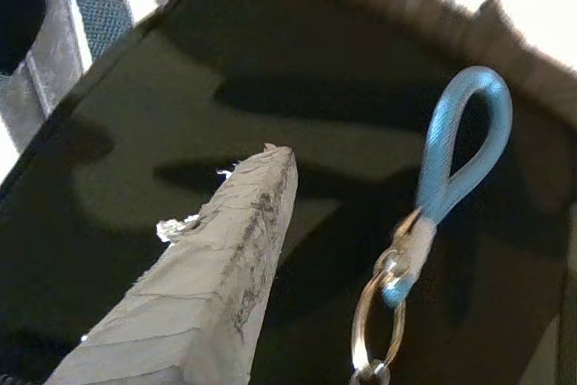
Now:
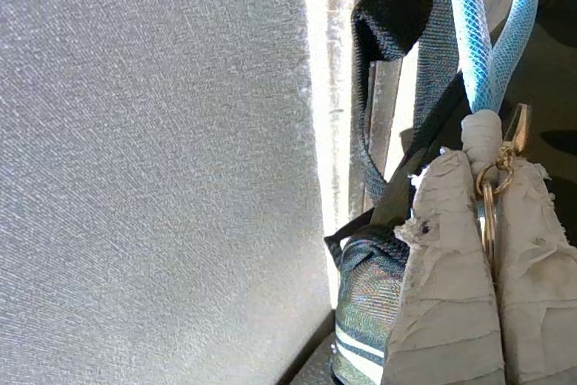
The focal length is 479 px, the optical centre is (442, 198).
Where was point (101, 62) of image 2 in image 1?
out of view
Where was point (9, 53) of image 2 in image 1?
out of view
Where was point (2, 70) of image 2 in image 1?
out of view
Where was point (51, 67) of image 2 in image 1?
out of view
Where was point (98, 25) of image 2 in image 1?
out of view
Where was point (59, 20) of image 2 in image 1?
out of view
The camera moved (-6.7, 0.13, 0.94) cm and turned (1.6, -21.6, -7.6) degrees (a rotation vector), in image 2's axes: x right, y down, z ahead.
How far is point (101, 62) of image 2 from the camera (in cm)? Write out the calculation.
Same point in image 1: out of view, so can't triangulate
Depth ≈ 14.3 cm
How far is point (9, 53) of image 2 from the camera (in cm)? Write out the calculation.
Same point in image 1: out of view, so can't triangulate
Depth ≈ 11.8 cm
